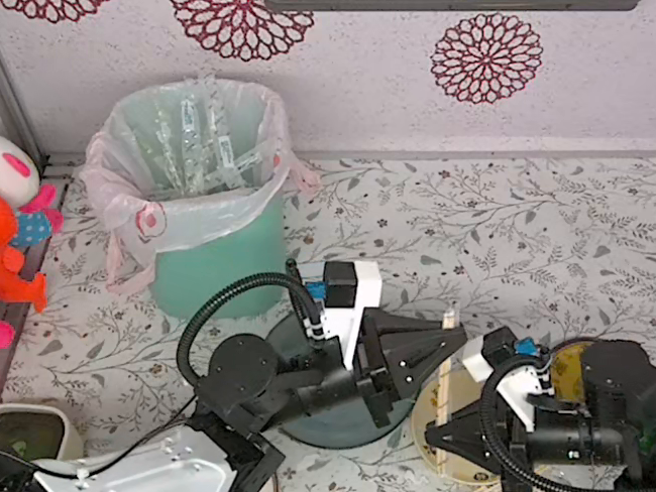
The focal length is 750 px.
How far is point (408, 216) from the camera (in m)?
1.164
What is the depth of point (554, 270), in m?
1.100
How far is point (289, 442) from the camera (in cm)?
92.1
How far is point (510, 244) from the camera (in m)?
1.130
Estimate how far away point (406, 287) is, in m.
1.079
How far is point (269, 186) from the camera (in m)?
0.854
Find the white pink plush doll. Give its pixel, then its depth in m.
(37, 208), 1.047 m
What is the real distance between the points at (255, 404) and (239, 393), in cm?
2.5
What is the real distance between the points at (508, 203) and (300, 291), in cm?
64.8
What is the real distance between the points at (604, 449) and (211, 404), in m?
0.345
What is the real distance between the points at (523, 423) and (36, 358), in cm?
66.9
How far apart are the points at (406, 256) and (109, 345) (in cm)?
43.6
